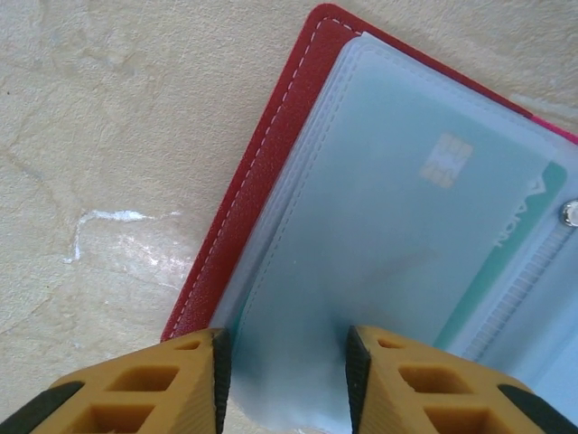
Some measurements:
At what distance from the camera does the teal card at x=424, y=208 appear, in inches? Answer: 3.4 in from the camera.
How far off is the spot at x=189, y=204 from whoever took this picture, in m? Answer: Roughly 0.100 m from the viewpoint.
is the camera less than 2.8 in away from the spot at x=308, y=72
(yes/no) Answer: No
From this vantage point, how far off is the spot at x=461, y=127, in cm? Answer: I'd estimate 8.2 cm.
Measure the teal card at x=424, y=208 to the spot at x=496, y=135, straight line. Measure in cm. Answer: Around 2.3 cm, point to point.
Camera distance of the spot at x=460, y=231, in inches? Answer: Looks like 3.5 in.
